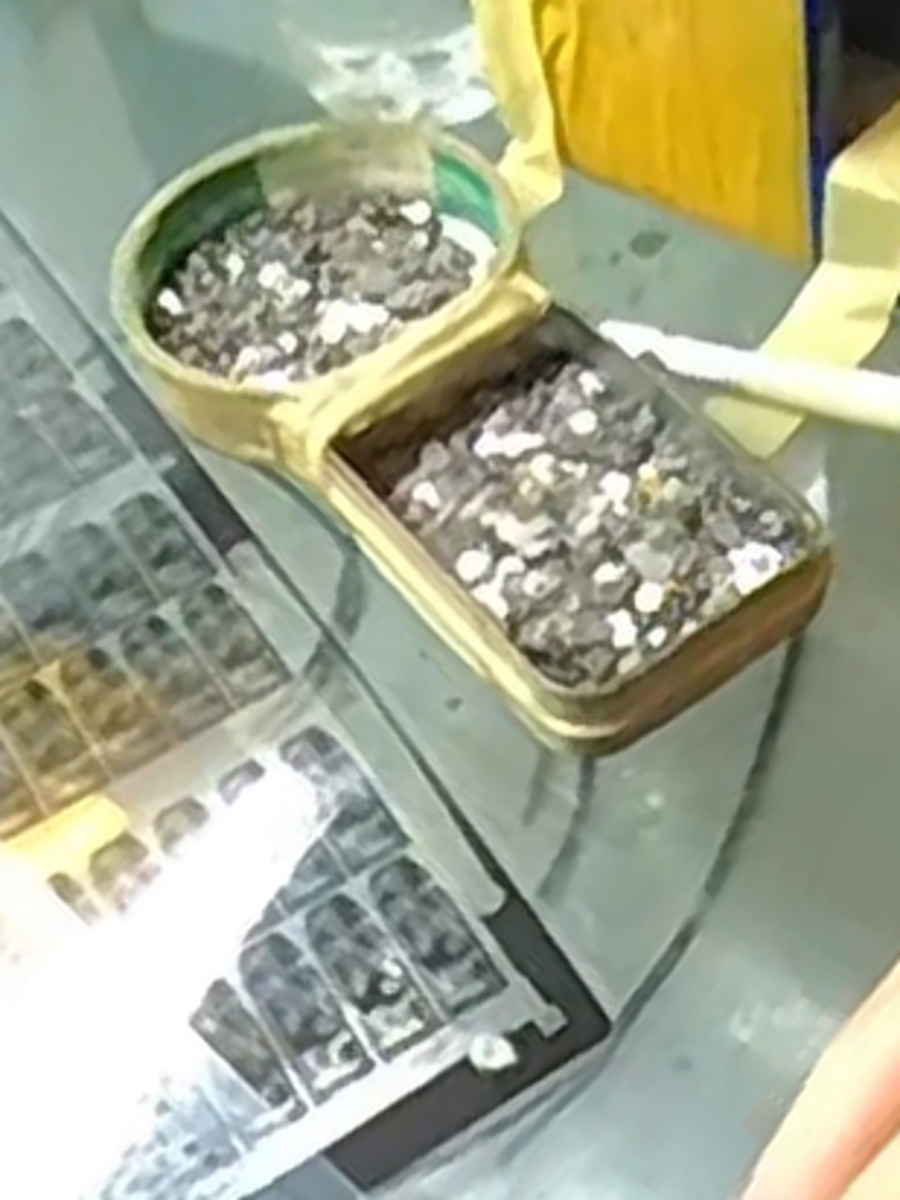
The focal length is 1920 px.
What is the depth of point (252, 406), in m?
0.388
